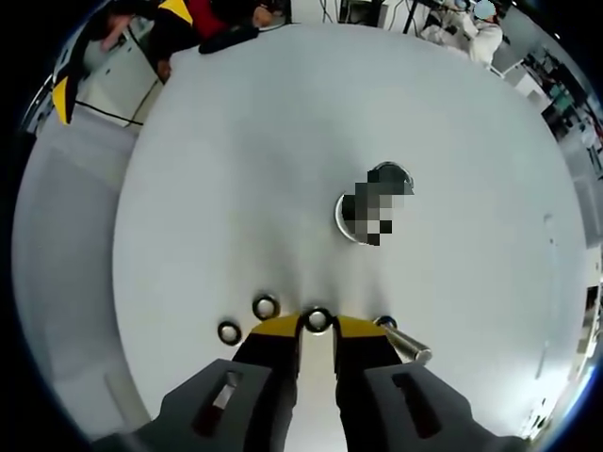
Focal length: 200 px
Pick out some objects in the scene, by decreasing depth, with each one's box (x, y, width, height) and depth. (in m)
black metallic cup: [334, 162, 80, 84], 0.102 m
silver metal cylinder: [382, 324, 50, 40], 0.076 m

